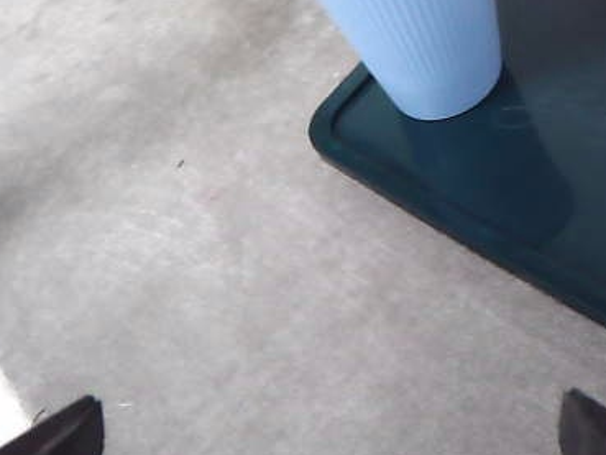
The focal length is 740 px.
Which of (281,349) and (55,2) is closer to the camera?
(281,349)

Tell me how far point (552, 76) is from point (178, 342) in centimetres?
21.5

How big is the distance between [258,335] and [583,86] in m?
0.18

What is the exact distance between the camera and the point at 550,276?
0.28 meters

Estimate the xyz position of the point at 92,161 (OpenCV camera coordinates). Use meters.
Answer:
(-0.133, -0.042, 0.475)

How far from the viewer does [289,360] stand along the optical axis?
32.2cm

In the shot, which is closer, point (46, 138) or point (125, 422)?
point (125, 422)

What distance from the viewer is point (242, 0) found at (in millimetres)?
502

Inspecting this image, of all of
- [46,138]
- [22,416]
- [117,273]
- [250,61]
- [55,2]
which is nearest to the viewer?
[22,416]

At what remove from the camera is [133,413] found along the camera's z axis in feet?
1.13

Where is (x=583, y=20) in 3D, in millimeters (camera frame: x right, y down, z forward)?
(133, -98, 350)

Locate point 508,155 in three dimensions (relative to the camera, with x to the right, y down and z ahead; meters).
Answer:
(0.091, -0.032, 0.325)

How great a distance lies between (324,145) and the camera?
376 mm

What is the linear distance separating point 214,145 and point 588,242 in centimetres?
22.4

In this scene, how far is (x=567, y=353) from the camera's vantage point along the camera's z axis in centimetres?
26.8

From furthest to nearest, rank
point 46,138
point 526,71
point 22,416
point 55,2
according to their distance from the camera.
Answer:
point 55,2 > point 46,138 > point 22,416 > point 526,71

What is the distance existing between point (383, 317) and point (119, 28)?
351mm

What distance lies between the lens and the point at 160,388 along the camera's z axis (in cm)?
34.6

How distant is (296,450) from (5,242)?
26.3 centimetres

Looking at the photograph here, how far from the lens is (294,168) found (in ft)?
1.27

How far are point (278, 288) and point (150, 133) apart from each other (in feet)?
0.55

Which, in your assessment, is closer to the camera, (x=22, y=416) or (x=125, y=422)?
(x=125, y=422)

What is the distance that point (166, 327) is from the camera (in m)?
0.36
